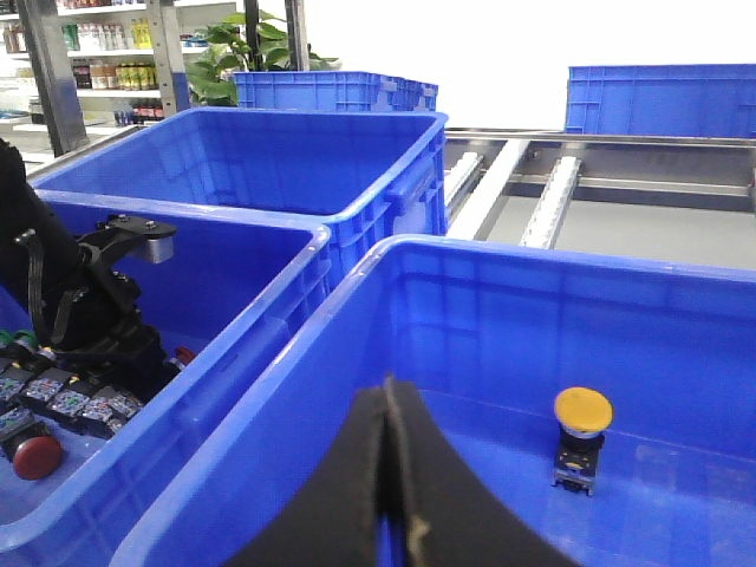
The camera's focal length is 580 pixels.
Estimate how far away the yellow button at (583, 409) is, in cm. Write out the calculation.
Actual size ≈ 3.8 cm
Edge pixels: (554, 409), (612, 409)
Size in pixels = 612 − 554 = 58 px
Depth = focal length × actual size ÷ size in pixels = 580 × 3.8 ÷ 58 = 38.0 cm
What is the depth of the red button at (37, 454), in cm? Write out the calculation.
Actual size ≈ 3.6 cm
Edge pixels: (37, 437), (37, 478)
Size in pixels = 478 − 437 = 41 px
Depth = focal length × actual size ÷ size in pixels = 580 × 3.6 ÷ 41 = 50.9 cm
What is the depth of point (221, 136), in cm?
89.8
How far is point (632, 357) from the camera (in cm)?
43.5
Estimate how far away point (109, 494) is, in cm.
30.4
